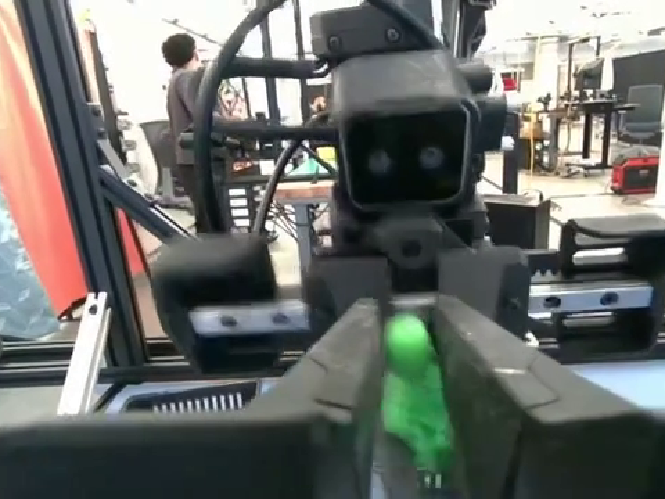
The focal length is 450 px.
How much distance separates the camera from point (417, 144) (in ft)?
0.49

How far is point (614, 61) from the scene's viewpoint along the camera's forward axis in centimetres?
426.9

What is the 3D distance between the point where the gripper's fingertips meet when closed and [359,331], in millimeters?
28

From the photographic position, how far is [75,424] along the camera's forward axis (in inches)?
1.42

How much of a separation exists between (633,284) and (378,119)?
0.11 metres

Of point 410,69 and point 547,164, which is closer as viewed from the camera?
point 410,69

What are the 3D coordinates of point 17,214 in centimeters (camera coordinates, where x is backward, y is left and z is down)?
(-223.2, 150.6, -16.9)

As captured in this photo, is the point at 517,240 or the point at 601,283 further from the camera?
the point at 517,240

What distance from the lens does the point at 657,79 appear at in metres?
4.09

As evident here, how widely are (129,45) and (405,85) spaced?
4.07 metres

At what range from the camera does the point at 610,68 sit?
4.31 metres

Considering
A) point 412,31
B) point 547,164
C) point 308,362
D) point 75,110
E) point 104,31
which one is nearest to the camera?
point 308,362

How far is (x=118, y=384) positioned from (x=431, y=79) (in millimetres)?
489

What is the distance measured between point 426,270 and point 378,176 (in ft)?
0.12

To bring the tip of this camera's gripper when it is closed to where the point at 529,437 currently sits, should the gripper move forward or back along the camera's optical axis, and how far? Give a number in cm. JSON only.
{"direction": "back", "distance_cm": 5.1}

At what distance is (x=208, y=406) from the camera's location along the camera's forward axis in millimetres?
388

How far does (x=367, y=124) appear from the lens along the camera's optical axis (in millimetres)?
146

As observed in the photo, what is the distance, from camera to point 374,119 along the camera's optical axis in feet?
0.48

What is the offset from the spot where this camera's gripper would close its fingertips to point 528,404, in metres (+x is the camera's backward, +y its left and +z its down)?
(0.050, -0.009, 0.003)

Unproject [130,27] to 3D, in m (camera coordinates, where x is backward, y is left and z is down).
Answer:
(-3.536, 1.550, -1.718)

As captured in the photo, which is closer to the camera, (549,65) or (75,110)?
(75,110)

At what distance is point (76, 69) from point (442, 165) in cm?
41.8

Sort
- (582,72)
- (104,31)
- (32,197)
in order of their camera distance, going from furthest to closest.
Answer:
(582,72), (104,31), (32,197)

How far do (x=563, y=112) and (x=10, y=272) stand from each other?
4.75 metres

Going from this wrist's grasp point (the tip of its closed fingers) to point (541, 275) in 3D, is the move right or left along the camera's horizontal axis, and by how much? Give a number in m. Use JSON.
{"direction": "right", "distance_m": 0.062}

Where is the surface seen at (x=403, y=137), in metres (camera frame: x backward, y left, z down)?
(-0.149, -0.024, -0.037)

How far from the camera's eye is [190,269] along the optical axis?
16.3 cm
